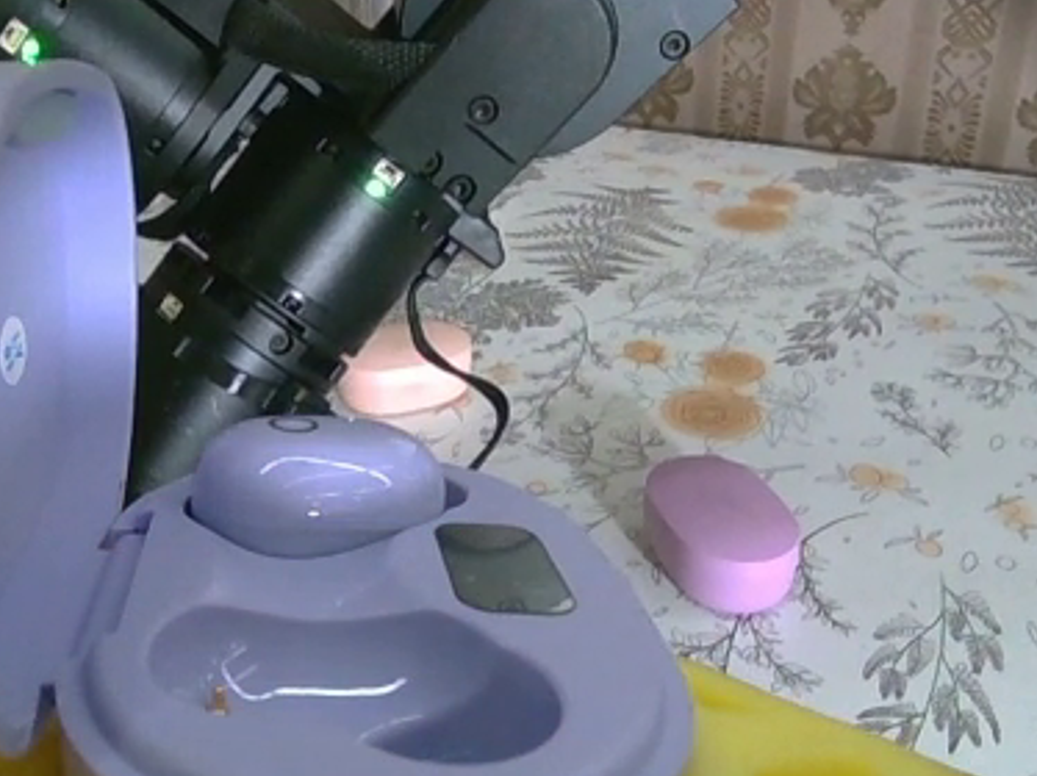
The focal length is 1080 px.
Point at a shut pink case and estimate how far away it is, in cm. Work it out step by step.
Position in the image: (719, 527)
Edge pixels: (647, 536), (799, 536)
Apparent size = 799 − 647 = 152 px
Actual size ≈ 4.7 cm
Depth = focal length × actual size ÷ apparent size = 1080 × 4.7 ÷ 152 = 33.4 cm
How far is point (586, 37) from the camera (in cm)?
22.4
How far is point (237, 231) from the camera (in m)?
0.262
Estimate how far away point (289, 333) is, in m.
0.262
